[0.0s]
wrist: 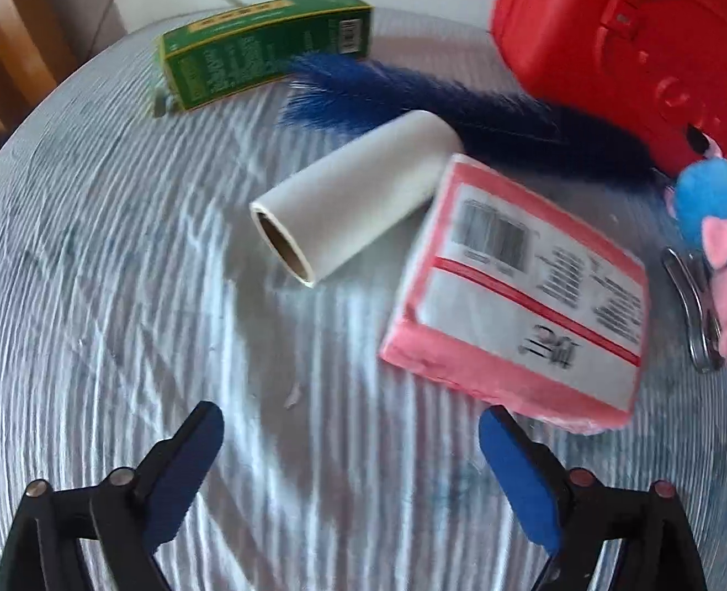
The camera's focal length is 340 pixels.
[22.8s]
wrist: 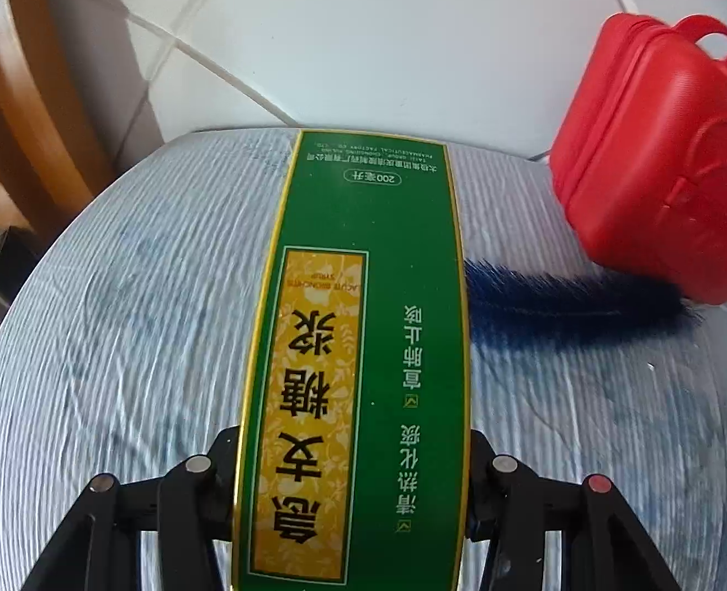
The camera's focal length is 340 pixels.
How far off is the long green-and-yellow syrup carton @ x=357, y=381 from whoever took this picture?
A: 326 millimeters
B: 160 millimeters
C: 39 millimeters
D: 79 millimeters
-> D: 79 millimeters
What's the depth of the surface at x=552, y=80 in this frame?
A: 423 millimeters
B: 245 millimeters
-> B: 245 millimeters
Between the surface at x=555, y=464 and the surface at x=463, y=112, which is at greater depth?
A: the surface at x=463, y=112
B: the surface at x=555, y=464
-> A: the surface at x=463, y=112
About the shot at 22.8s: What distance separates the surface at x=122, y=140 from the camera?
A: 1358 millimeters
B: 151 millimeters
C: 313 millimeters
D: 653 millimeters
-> C: 313 millimeters
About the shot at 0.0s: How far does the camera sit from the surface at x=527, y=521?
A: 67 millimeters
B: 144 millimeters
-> A: 67 millimeters
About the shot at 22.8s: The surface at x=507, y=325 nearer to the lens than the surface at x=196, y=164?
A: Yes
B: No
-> A: Yes
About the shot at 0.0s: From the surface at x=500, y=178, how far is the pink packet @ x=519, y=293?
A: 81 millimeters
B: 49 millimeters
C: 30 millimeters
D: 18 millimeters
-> B: 49 millimeters
